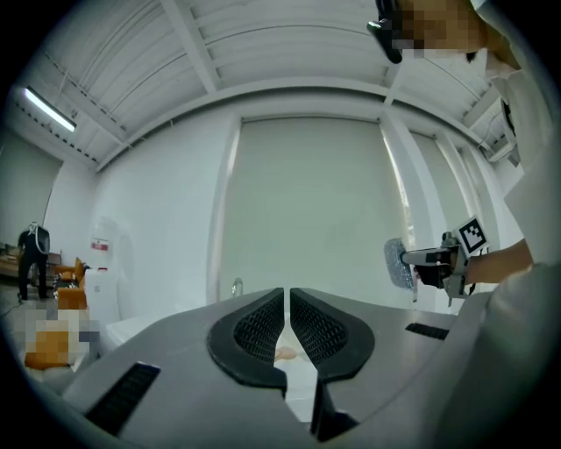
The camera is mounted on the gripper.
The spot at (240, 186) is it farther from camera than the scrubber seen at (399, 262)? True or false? True
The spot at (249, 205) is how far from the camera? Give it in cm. Its depth is about 96.5 cm.
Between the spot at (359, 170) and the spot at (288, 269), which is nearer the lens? The spot at (288, 269) sits closer.
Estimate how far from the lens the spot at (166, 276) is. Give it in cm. Depth: 71.9 cm.
